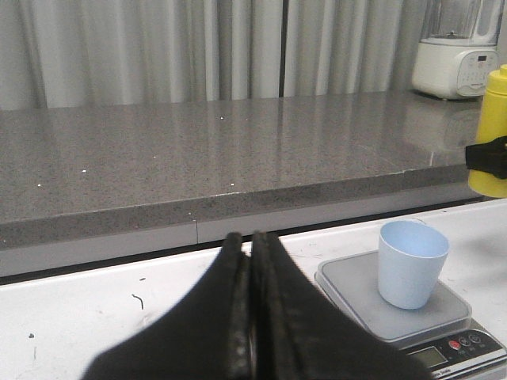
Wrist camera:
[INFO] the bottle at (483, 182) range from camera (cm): 54.7
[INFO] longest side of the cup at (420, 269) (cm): 10.2
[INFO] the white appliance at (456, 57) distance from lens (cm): 115.3
